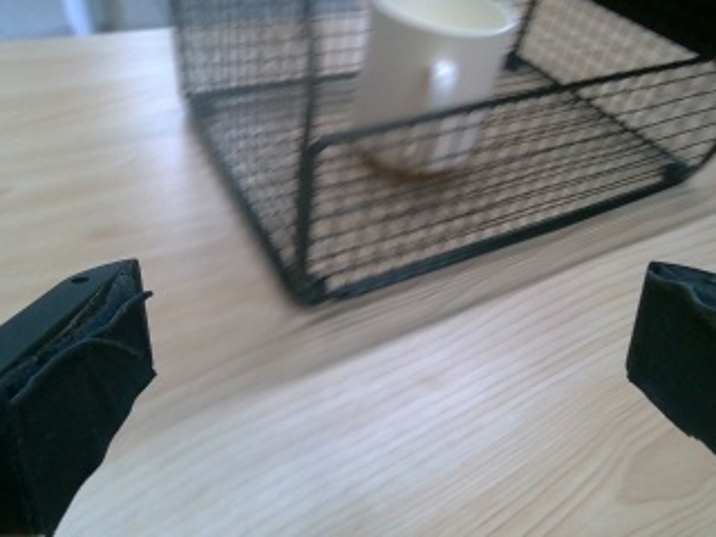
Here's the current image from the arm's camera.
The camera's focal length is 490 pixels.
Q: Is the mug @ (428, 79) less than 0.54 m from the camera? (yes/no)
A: yes
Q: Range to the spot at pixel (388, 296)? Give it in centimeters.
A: 25.5 cm
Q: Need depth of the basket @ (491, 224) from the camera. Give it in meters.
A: 0.304 m
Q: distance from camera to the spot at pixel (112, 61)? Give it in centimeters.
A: 37.4 cm
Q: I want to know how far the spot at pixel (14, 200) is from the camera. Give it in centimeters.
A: 26.2 cm
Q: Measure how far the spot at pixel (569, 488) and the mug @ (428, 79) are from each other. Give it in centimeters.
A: 20.7 cm
